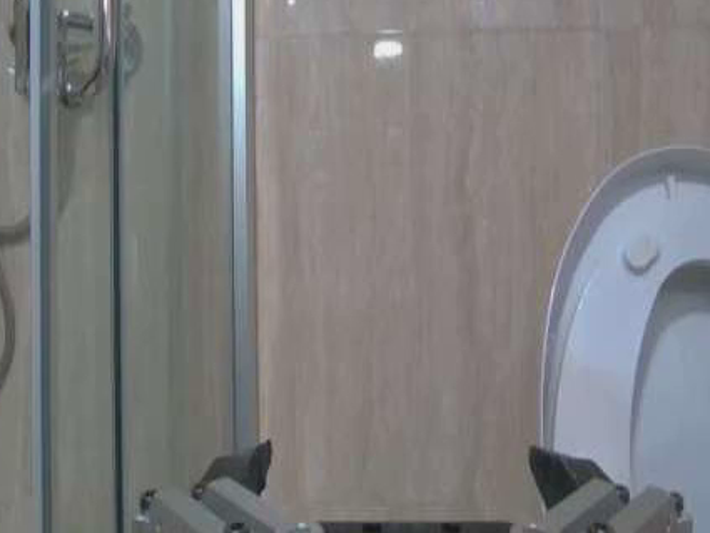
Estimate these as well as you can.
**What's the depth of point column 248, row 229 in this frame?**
948 millimetres.

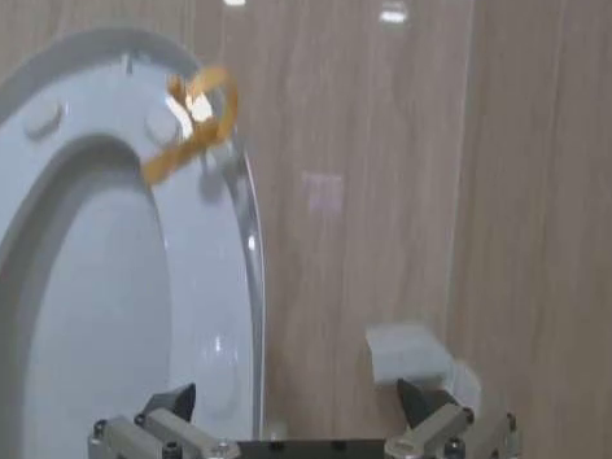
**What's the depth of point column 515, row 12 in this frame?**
609 millimetres.

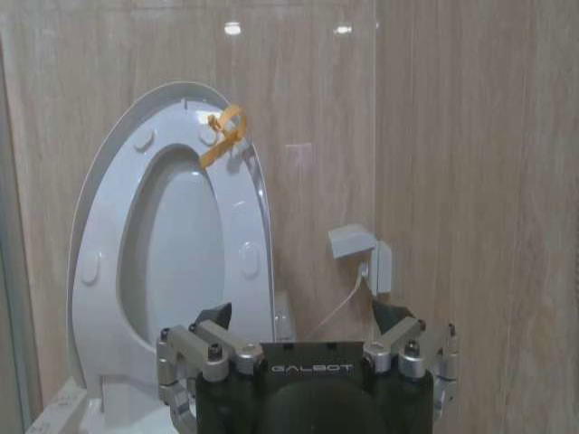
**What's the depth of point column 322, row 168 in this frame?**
900 millimetres.

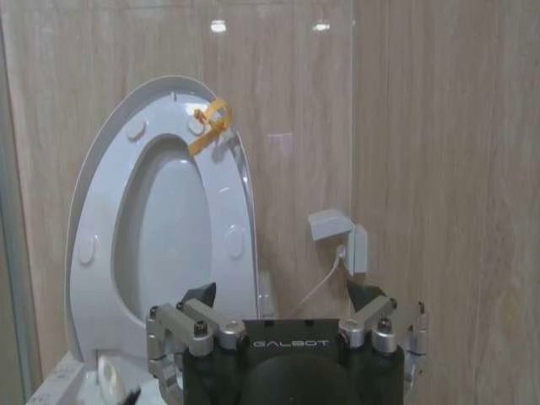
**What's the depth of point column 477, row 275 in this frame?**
361 millimetres.

